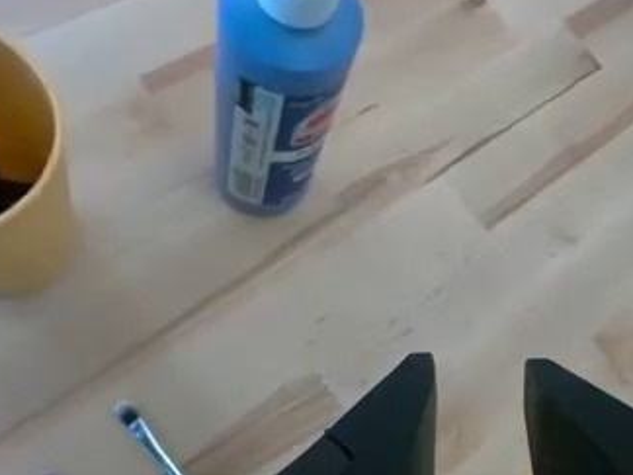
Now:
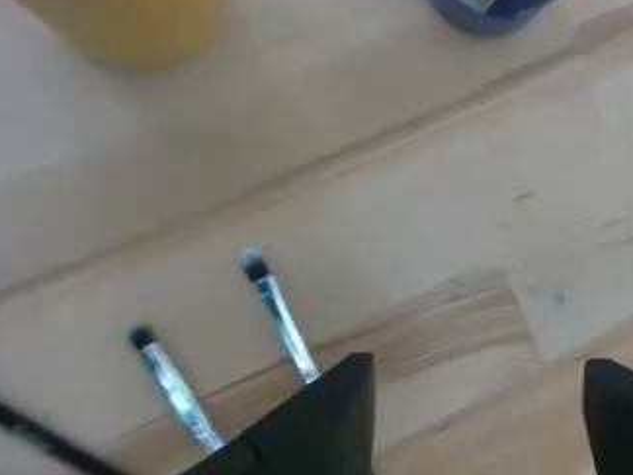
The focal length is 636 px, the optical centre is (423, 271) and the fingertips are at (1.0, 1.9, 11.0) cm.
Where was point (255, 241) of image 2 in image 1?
[124, 396]
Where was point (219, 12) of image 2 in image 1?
[70, 246]
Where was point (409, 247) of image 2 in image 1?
[242, 374]
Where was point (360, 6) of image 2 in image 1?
[175, 217]
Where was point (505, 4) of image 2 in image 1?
[270, 197]
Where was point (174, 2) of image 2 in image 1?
[35, 253]
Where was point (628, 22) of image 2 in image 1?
[373, 183]
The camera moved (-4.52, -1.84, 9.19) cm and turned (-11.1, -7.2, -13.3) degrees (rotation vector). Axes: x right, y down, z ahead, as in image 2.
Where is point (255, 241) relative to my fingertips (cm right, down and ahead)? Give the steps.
Match in image 1: (124, 396)
Lens distortion: too large to triangulate
Estimated depth ≈ 21.1 cm
Right of the camera = (x − centre x) × depth / focal length = (255 − 423) × 21.1 / 636 = -5.6 cm
Down from the camera = (y − centre y) × depth / focal length = (241 − 271) × 21.1 / 636 = -1.0 cm
From the fingertips = (right, down, depth) − fingertips = (-5.6, -1.0, 21.1) − (1.0, 1.9, 11.0) = (-6.6, -2.9, 10.1) cm
Would the fingertips close on that exact spot? no
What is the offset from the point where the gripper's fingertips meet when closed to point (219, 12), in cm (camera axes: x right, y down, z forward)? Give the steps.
Match in image 1: (70, 246)
Lens distortion: small
Without the rotation = (70, 246) rotated by (11.1, 7.2, 13.3) degrees = (185, 55)
Parallax in y = 55 − 12 = 43 px
Pixels from centre = 55 − 271 = -216 px
Depth = (focal length × move down − pixels from centre × move ahead) / parallax = (636 × (-1.84) − (-216) × 9.19) / 43 = (-1170.24 − (-1985.04)) / 43 = 814.8 / 43 = 18.9 cm
Right of the camera = (x − centre x) × depth / focal length = (219 − 423) × 18.9 / 636 = -6.1 cm
Down from the camera = (y − centre y) × depth / focal length = (12 − 271) × 18.9 / 636 = -7.7 cm
From the fingertips = (right, down, depth) − fingertips = (-6.1, -7.7, 18.9) − (1.0, 1.9, 11.0) = (-7.1, -9.6, 7.9) cm
Would the fingertips close on that exact spot? no
